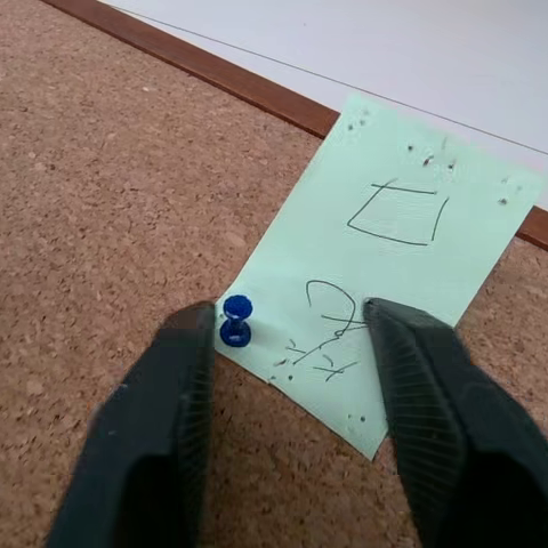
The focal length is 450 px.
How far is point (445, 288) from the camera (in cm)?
10.1
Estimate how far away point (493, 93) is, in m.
0.23
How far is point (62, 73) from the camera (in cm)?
17.4
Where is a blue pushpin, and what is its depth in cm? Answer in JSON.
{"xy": [236, 307], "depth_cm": 10.0}
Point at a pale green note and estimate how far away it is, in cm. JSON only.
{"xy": [402, 214], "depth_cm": 10.4}
